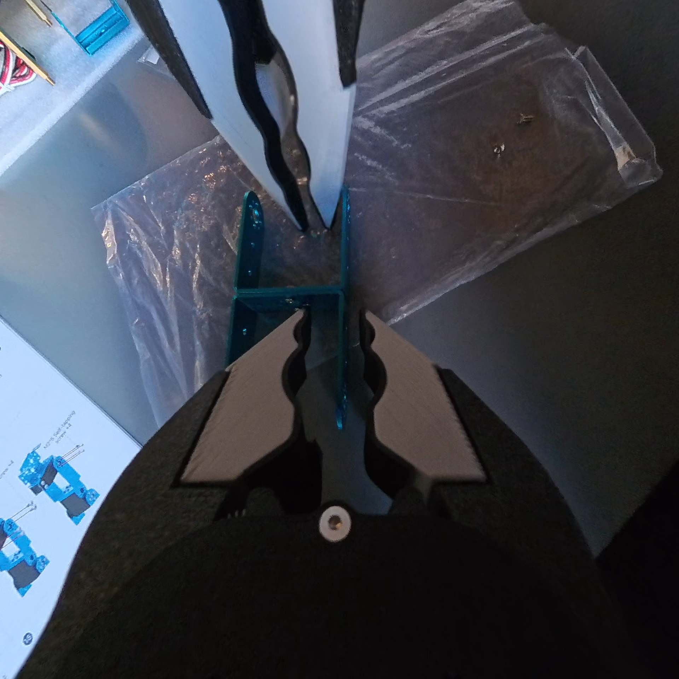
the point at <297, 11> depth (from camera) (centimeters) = 9.7
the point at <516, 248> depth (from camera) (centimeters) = 15.3
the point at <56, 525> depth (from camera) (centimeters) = 15.4
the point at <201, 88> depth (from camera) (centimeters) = 12.0
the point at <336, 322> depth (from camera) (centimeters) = 15.7
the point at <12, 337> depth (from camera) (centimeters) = 18.5
